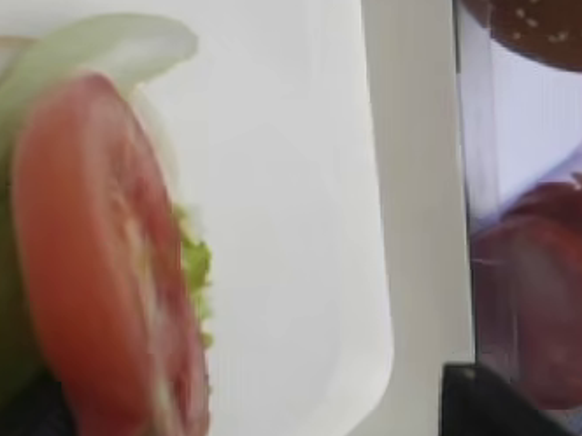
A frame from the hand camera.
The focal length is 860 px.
- Find the depth of the red tomato slice at pixel x=109, y=356.
1: 10 centimetres
2: 7 centimetres
- 1
- Straight-line distance, the red tomato slice at pixel x=109, y=356 to the point at x=227, y=354?
1: 15 centimetres
2: 11 centimetres
3: 8 centimetres
- 2
- Determine the distance from the point at x=65, y=305 to the point at x=246, y=181.
1: 11 centimetres
2: 6 centimetres
3: 21 centimetres
4: 41 centimetres
- 1
- Work out how far the point at x=37, y=284 is from the point at x=421, y=28.
1: 16 centimetres
2: 9 centimetres
3: 30 centimetres
- 1
